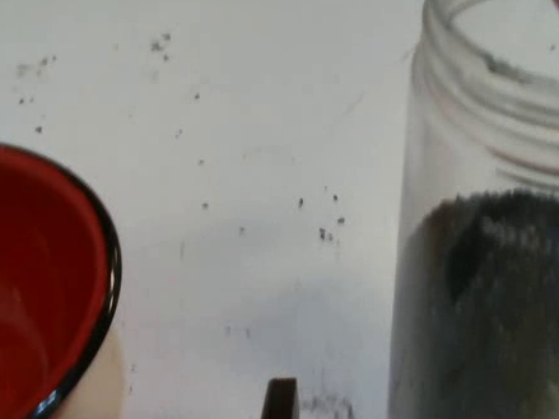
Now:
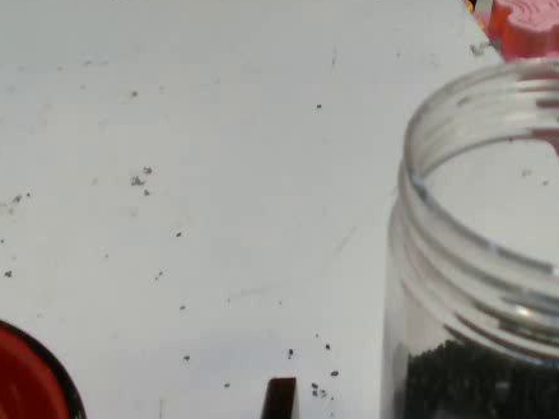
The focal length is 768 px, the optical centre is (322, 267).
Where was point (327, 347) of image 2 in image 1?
[335, 197]
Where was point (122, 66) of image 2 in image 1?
out of view
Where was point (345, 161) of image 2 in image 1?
[357, 29]
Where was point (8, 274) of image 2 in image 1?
[38, 129]
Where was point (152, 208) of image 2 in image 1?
[171, 72]
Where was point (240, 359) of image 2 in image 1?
[254, 208]
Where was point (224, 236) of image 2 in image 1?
[240, 98]
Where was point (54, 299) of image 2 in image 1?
[82, 153]
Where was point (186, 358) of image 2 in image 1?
[204, 205]
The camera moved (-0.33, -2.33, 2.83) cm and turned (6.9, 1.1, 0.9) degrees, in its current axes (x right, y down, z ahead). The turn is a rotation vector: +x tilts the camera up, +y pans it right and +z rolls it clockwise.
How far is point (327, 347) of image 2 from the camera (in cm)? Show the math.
Match in image 1: (335, 197)
Lens distortion: small
With the camera's turn undone = (335, 197) rotated by (-6.9, -1.1, -0.9) degrees = (320, 290)
Shift in y = 290 - 347 = -57 px
Pixels from centre = 290 - 267 = 23 px
Depth = (focal length × move down - pixels from centre × move ahead) / shift = (768 × (-2.33) - 23 × 2.83) / (-57) = (-1789.44 - 65.09) / (-57) = -1854.53 / (-57) = 32.5 cm
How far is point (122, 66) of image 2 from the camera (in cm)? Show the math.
Match in image 1: out of view, so can't triangulate
Depth ≈ 51.0 cm
